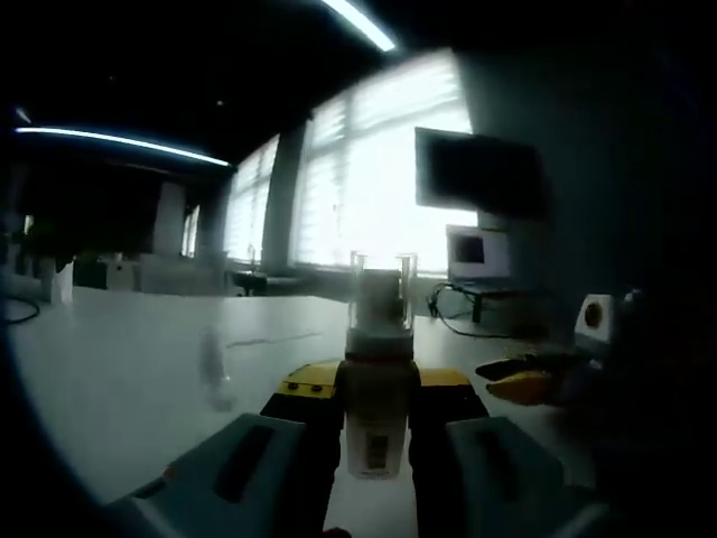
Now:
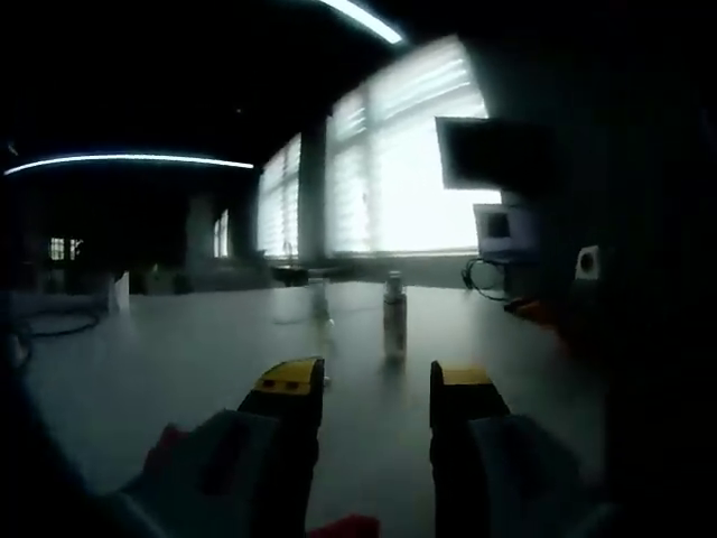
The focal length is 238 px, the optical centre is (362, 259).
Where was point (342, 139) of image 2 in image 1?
[319, 145]
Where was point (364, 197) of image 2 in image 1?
[334, 207]
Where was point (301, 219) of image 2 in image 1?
[268, 223]
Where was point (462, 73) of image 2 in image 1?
[450, 87]
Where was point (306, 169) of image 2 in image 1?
[278, 173]
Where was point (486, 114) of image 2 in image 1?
[471, 130]
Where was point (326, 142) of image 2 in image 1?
[303, 147]
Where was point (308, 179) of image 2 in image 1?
[279, 183]
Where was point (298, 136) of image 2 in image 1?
[276, 137]
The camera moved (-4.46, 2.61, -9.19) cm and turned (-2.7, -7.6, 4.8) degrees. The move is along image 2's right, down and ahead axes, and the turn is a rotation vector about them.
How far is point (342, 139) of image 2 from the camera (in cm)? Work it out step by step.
Same point in image 1: (319, 145)
Lens distortion: too large to triangulate
Depth: about 226.3 cm
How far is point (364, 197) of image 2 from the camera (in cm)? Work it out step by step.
Same point in image 1: (334, 207)
Lens distortion: small
With the camera's turn undone = (334, 207) rotated by (2.7, 7.6, -4.8) degrees = (361, 197)
Disparity in x = 361 - 364 = -3 px, too small to triangulate
Depth: about 204.1 cm
